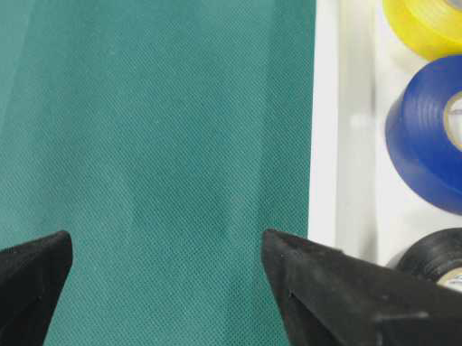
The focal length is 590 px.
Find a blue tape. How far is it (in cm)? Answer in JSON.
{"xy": [427, 158], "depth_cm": 25.1}
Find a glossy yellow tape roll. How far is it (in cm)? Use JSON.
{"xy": [427, 24], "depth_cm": 27.8}
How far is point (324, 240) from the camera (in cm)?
21.3
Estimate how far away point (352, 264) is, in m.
0.116
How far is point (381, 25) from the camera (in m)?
0.296
